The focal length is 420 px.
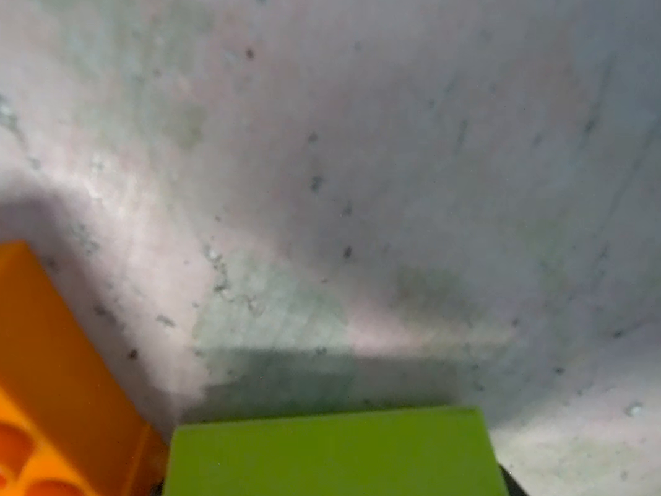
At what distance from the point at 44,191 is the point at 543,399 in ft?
0.358

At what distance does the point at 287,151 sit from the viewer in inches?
2.47

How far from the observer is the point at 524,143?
0.064 metres

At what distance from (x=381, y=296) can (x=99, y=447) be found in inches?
2.33

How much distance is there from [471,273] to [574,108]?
0.030 meters

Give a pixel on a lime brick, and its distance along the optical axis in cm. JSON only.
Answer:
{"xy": [332, 466], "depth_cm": 7.3}

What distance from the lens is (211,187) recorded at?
0.065m

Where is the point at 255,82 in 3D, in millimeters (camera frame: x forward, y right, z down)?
(57, -10, -21)

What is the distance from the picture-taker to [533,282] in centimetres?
7.9

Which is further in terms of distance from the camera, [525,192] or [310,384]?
[310,384]

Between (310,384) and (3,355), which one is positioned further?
(310,384)

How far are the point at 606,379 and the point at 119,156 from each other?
4.27 inches

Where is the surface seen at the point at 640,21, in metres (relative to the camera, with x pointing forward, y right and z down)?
(0.055, 0.041, -0.028)

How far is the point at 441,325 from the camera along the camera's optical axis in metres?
0.084

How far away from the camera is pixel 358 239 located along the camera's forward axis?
0.072 m

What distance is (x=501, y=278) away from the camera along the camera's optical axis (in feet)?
0.257

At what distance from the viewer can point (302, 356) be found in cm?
8.7

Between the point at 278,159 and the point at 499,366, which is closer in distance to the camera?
the point at 278,159
